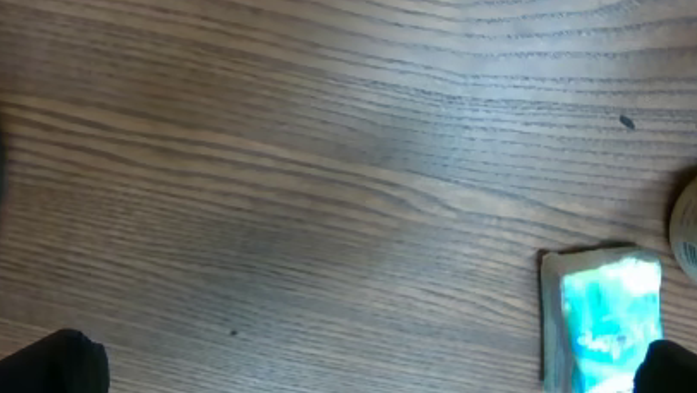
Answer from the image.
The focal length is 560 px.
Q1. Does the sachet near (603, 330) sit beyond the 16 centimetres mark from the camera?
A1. yes

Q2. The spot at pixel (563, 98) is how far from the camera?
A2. about 26.1 centimetres

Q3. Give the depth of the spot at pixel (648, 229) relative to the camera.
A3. about 27.3 centimetres

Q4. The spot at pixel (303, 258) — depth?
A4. about 27.7 centimetres

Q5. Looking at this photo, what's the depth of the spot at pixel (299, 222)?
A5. about 27.3 centimetres

